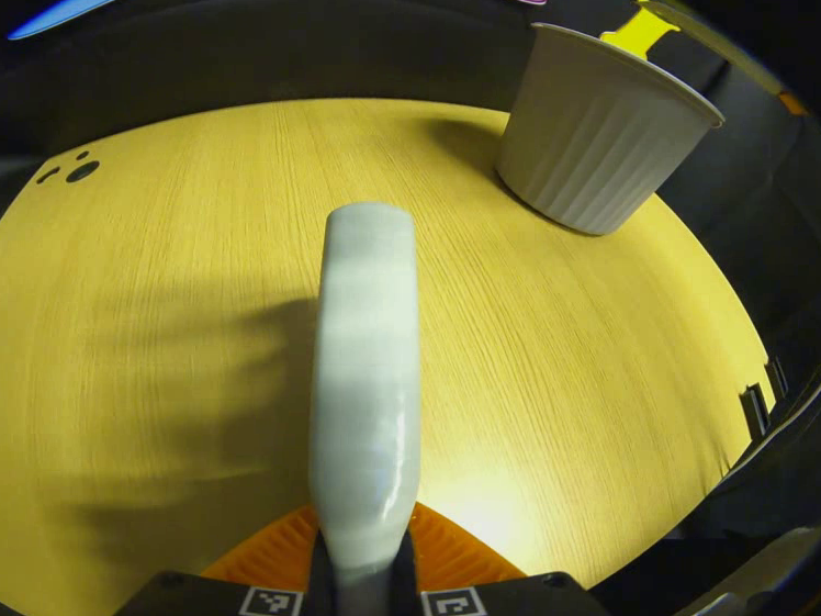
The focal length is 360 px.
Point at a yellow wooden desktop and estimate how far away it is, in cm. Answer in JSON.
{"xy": [128, 358], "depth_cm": 19.8}
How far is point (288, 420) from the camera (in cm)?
19.1
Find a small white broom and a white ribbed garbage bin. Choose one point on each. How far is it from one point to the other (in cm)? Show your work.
Small white broom: at (366, 370), depth ≈ 10.6 cm
White ribbed garbage bin: at (599, 131), depth ≈ 18.5 cm
Gap across the image ≈ 27.9 cm
Depth gap = 18.5 - 10.6 = 7.9 cm
Straight-line distance = sqrt(gap across the image^2 + depth gap^2) = sqrt(27.9^2 + 7.9^2) = 29.0 cm
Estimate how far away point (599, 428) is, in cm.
20.4
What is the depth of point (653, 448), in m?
0.20
